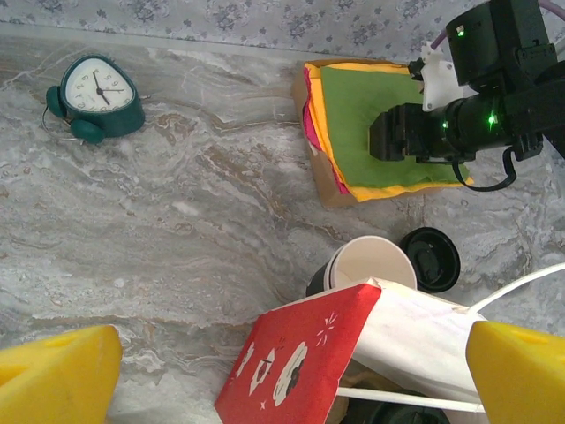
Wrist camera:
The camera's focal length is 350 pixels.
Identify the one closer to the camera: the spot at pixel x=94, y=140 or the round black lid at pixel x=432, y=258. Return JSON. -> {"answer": "spot at pixel x=94, y=140"}
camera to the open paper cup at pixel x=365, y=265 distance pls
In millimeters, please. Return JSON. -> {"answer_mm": 344}
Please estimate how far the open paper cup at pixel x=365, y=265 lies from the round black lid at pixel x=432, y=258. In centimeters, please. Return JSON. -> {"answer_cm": 19.4}
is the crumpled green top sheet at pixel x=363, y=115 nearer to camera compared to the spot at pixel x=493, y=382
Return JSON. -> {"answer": false}
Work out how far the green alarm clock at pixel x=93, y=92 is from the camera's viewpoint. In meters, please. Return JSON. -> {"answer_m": 0.400}
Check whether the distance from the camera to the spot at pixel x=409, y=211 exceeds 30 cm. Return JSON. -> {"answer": true}
